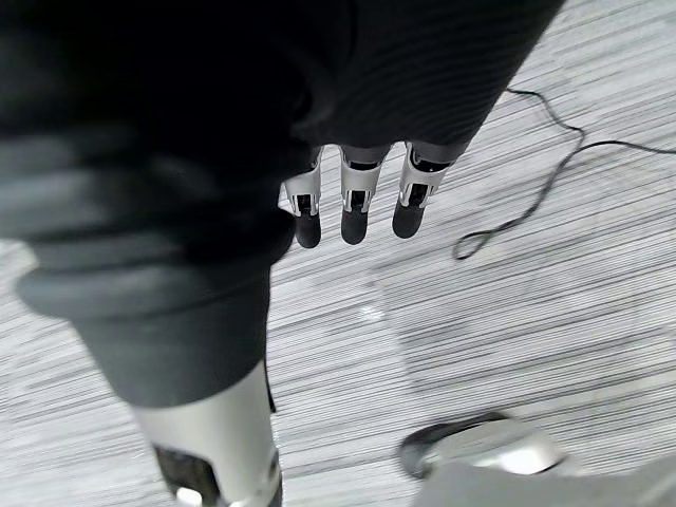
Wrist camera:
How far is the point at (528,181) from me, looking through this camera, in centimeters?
52.7
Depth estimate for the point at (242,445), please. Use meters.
0.073
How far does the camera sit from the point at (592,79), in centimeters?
54.4
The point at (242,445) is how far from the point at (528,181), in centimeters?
60.1
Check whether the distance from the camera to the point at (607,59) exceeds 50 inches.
No.
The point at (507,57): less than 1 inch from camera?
No.
